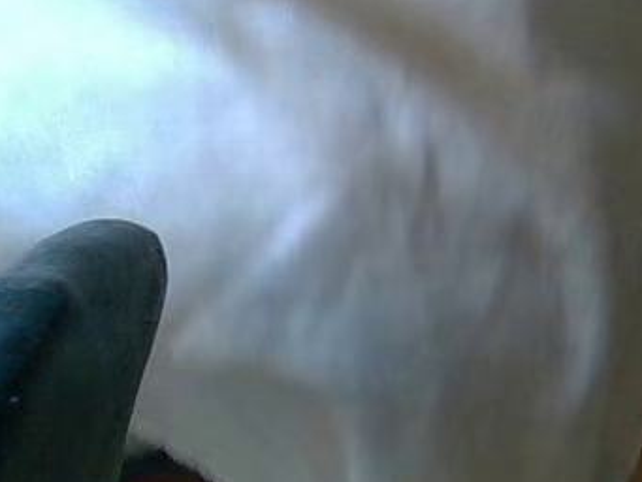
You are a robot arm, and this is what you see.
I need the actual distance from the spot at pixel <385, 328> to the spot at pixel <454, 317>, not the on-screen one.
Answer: 1.2 centimetres
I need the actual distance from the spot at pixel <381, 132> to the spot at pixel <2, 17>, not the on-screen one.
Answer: 6.5 centimetres
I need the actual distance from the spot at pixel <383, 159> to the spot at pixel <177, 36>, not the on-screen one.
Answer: 3.8 centimetres
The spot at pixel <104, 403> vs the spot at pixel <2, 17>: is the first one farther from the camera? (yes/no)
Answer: no
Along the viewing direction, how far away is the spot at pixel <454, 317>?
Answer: 12.8 centimetres
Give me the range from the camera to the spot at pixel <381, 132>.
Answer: 11.8 centimetres
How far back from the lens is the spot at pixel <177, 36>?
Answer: 12.1 centimetres
